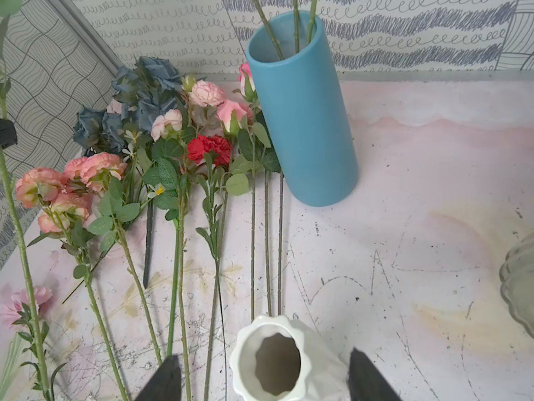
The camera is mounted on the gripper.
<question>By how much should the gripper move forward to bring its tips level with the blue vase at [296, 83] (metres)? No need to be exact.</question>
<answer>0.21m</answer>
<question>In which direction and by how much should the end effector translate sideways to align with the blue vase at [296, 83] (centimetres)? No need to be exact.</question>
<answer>3cm right</answer>
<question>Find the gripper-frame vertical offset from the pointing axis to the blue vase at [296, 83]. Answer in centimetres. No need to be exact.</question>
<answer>5cm up</answer>
